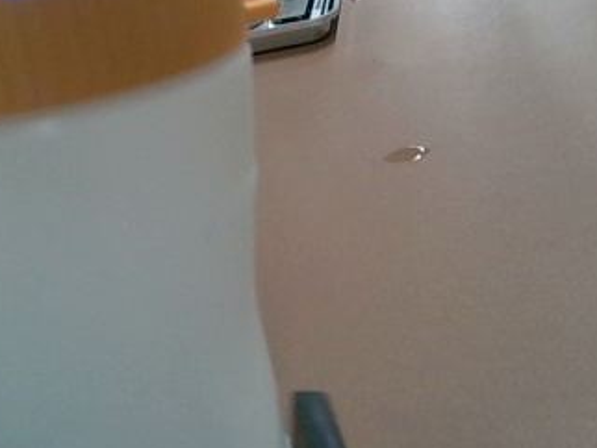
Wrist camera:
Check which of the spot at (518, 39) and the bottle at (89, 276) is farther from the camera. the spot at (518, 39)
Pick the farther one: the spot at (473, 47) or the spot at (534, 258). the spot at (473, 47)
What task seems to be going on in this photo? Possibly handling a white, orange-topped container
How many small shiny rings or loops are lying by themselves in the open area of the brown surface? One
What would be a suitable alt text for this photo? A blurry white cylindrical object with an orange top fills the left side of a close-up view over a brown surface.
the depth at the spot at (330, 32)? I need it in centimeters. 52.2 cm
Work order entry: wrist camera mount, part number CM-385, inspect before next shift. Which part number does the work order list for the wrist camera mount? The work order lists part number CM-385.
